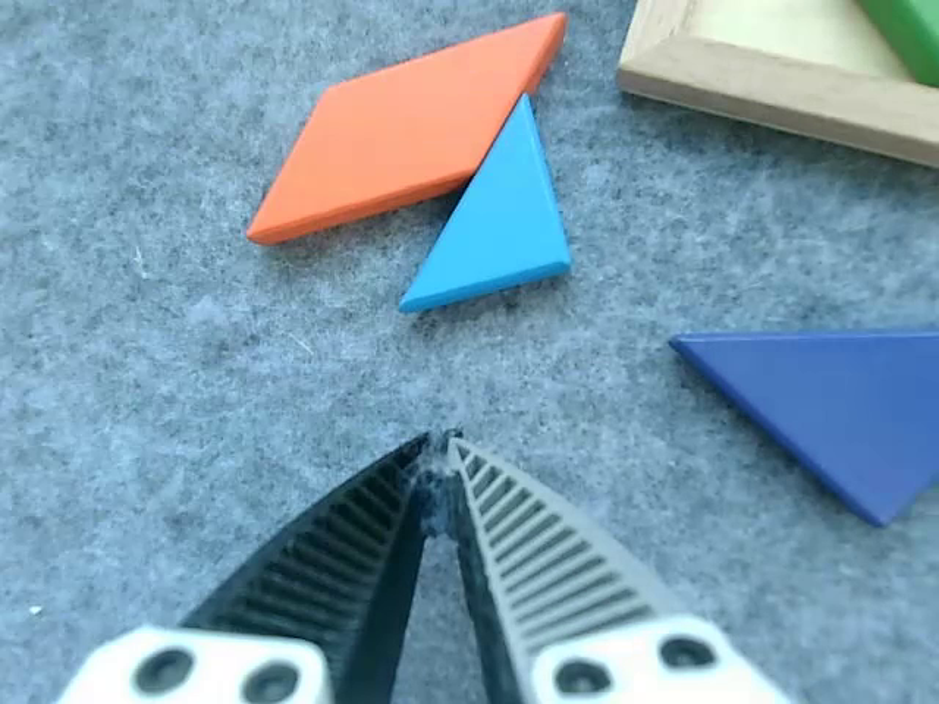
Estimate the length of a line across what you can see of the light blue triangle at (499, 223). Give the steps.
Real size ~ 2.5 cm
Edge pixels: (460, 200), (570, 265)
Apparent size = sqrt((570 - 460)**2 + (265 - 200)**2) = 128 px
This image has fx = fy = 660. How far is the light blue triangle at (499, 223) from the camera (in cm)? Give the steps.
Distance = focal length * real size / apparent size = 660 * 2.5 / 128 = 12.9 cm
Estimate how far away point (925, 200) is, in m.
0.122
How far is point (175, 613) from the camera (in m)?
0.142
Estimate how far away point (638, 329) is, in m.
0.129
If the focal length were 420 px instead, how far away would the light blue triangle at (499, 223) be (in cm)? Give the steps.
Distance = focal length * real size / apparent size = 420 * 2.5 / 128 = 8.2 cm
